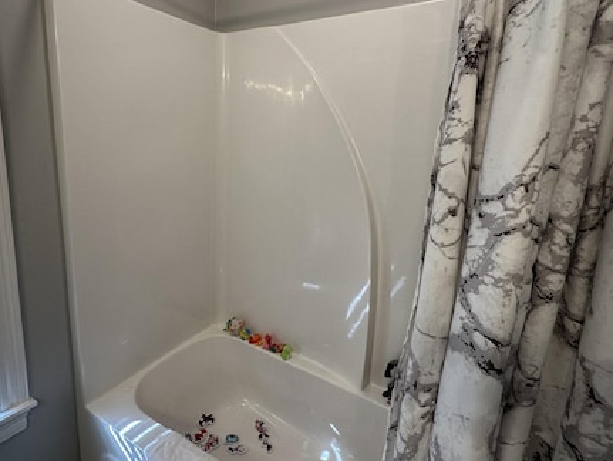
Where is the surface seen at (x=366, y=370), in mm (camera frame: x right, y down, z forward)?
(233, 587, 1606)

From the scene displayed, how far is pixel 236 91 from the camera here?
5.26 feet

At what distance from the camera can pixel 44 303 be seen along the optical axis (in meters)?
1.11

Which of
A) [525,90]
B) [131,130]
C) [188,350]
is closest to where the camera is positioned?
[525,90]

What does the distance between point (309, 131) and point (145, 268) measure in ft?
2.96

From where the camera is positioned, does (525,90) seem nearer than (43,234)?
Yes

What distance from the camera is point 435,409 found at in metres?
0.79

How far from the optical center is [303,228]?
160 cm

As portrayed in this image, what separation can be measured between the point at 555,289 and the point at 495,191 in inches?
8.5

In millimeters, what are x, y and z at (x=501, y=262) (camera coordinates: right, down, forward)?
(323, 50, 674)

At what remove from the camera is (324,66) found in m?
1.42

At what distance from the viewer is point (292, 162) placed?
1.55m

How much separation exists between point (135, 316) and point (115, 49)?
3.43 ft

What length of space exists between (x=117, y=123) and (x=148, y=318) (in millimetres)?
829

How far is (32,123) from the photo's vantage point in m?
0.98

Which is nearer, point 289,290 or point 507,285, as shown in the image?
point 507,285

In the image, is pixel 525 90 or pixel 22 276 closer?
pixel 525 90

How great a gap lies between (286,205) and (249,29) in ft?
2.74

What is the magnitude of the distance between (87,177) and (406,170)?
1.17 m

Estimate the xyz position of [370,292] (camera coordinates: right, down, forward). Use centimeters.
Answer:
(24, 25, 153)

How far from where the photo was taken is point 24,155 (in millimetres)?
974

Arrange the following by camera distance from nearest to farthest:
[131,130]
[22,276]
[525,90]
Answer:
[525,90], [22,276], [131,130]

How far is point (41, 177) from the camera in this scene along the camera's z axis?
103 centimetres
